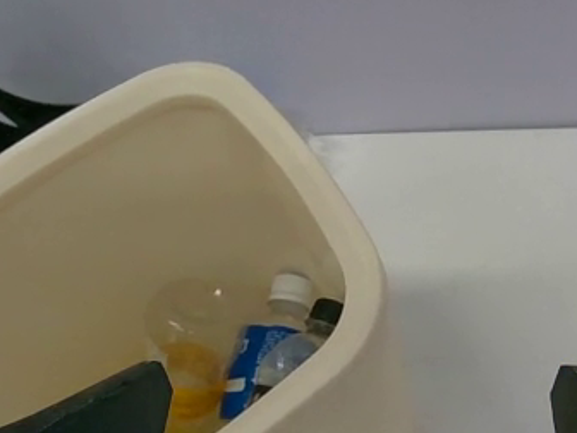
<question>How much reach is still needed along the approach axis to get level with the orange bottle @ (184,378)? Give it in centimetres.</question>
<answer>I'd say 16.9 cm.</answer>
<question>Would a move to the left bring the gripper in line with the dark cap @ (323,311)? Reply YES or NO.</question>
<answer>YES</answer>
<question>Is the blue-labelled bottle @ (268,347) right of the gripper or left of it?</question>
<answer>Pretty sure it's left.</answer>
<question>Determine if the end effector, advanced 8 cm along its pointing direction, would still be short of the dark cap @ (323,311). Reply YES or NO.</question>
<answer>YES</answer>
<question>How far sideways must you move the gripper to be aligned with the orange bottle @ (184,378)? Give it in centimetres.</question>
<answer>13.1 cm left, more or less.</answer>
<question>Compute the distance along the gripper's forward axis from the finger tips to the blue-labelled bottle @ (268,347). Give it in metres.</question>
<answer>Roughly 0.189 m.</answer>
